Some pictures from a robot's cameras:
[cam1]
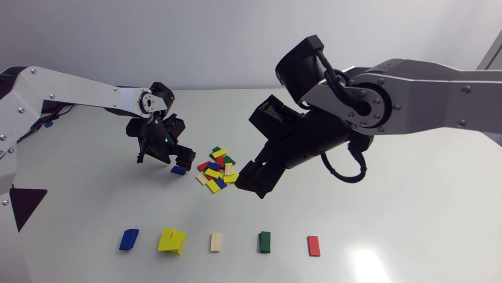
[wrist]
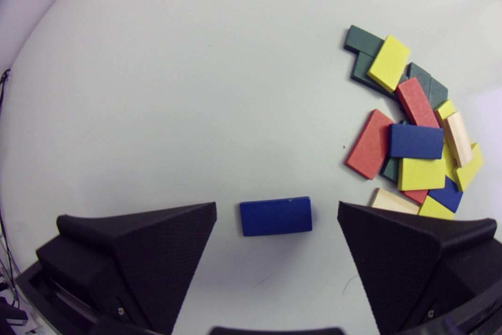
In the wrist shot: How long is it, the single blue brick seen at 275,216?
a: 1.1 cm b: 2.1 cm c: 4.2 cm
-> c
